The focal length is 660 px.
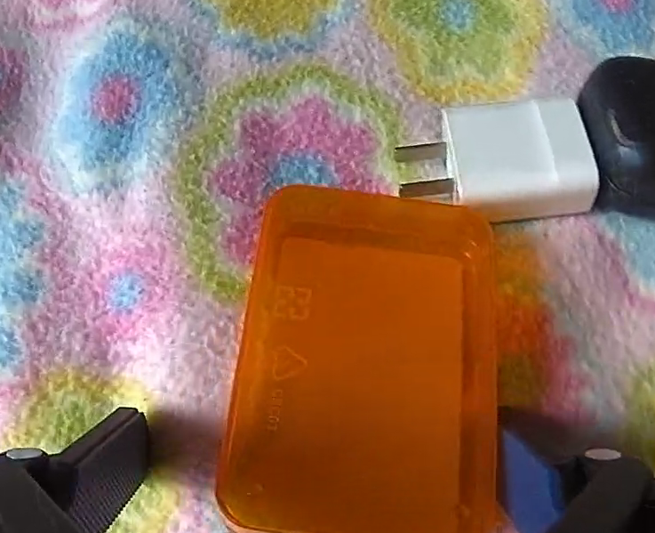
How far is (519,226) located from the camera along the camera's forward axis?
0.581 feet

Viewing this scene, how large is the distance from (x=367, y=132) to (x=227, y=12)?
0.194 ft

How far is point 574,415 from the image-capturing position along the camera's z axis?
14.6cm

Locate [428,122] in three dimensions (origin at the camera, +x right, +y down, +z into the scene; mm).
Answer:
(30, -43, 193)

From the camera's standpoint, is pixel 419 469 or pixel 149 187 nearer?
pixel 419 469

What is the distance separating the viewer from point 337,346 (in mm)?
141

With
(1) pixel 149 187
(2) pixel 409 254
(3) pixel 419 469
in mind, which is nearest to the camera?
(3) pixel 419 469

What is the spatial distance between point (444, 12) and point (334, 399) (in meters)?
0.137

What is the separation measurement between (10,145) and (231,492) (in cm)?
12.4

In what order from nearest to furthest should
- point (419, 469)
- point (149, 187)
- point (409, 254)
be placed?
point (419, 469)
point (409, 254)
point (149, 187)

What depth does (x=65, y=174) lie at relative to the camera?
0.577 feet

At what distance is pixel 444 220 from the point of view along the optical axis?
152 mm

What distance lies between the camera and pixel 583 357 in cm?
15.8

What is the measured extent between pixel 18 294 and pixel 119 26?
8.9 centimetres

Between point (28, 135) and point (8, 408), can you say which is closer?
point (8, 408)

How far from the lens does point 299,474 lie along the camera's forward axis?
12.9 cm

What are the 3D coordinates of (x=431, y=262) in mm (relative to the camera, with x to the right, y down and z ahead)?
(24, -1, 151)

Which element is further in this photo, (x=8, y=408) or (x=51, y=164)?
(x=51, y=164)

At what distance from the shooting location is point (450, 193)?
17.7 cm

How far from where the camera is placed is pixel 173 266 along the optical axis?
16.4cm

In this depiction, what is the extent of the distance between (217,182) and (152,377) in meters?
0.055

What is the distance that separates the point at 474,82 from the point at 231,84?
0.075 meters

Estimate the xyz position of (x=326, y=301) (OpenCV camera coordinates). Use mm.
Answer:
(0, 8, 146)
